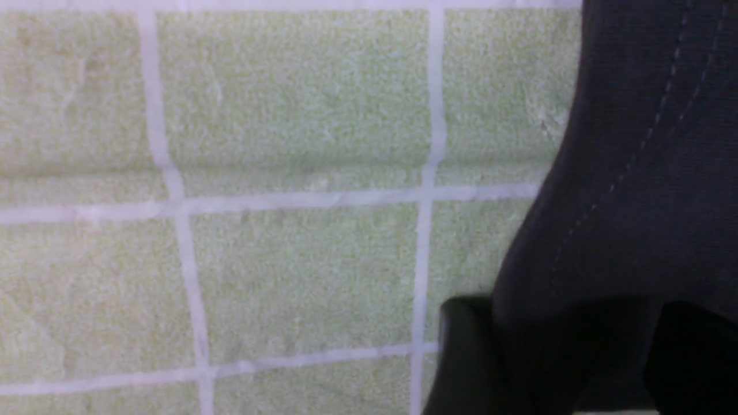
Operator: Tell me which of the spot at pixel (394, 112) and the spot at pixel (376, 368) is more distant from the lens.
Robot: the spot at pixel (376, 368)
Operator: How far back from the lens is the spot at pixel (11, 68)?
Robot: about 8.8cm
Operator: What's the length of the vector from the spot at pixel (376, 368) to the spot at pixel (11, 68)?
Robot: about 9.4cm
